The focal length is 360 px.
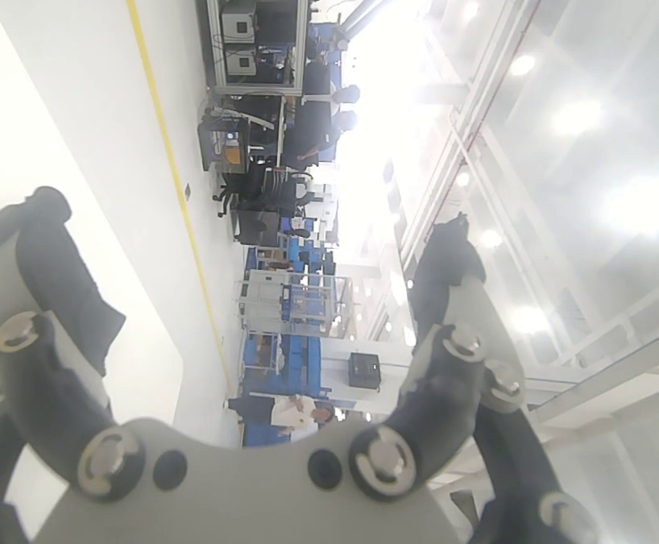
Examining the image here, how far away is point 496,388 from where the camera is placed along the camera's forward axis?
0.314ft

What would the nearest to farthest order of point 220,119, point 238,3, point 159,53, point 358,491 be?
point 358,491
point 159,53
point 238,3
point 220,119

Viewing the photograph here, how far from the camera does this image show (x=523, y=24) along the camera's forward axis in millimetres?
4923

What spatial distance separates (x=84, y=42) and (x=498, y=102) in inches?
227.33

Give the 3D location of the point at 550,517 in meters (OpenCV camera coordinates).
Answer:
(0.038, 0.043, 0.083)

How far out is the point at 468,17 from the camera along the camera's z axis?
18.609ft

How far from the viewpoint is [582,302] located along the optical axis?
4.85 meters

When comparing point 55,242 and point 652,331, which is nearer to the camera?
point 55,242

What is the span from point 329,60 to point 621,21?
117.52 inches

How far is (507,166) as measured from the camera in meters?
5.50

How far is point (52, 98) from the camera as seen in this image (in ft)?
3.51

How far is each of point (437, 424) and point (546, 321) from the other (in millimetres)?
5948

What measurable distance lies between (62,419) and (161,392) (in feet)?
2.55

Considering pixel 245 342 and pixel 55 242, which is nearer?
pixel 55 242

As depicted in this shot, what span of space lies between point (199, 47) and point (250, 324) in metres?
4.26

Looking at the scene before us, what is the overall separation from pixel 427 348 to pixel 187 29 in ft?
9.93

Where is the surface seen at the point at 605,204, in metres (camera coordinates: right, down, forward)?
(2.742, -0.763, 4.278)

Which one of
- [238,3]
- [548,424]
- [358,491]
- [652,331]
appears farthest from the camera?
[548,424]

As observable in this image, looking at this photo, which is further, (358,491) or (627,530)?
(627,530)

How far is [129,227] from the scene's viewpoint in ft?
5.90

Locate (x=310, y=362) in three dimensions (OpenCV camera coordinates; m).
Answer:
(-0.370, 1.326, 5.847)

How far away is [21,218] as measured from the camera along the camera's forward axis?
0.276 ft

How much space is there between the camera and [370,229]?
7.06 metres
